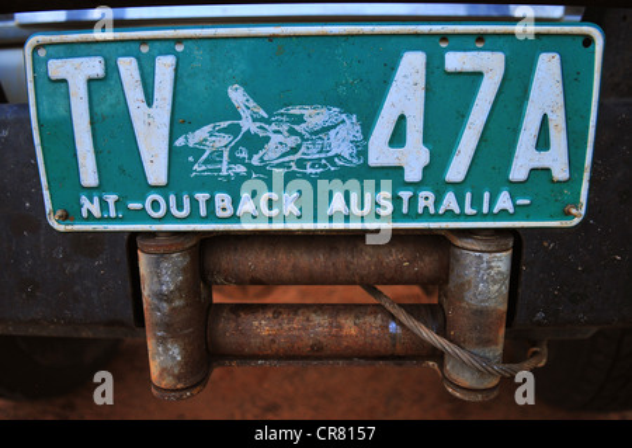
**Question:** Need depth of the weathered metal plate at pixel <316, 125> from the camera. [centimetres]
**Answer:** I'd estimate 42.5 centimetres.

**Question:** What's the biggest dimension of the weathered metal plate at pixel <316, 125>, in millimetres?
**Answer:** Around 368 millimetres long.

